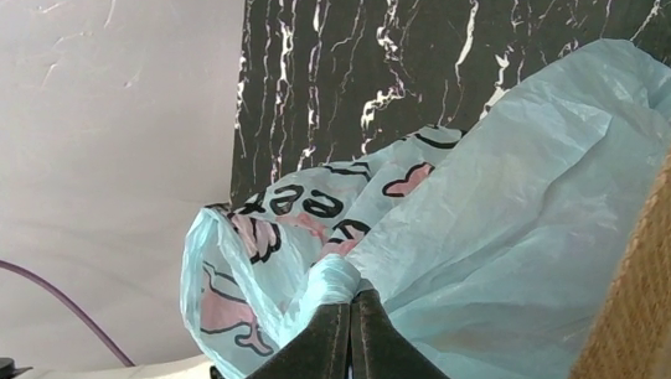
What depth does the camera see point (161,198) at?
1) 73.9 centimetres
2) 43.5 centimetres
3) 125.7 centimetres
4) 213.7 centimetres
1
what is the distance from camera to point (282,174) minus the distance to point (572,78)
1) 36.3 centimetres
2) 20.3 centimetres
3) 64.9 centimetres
1
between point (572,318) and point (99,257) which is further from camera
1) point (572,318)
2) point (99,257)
2
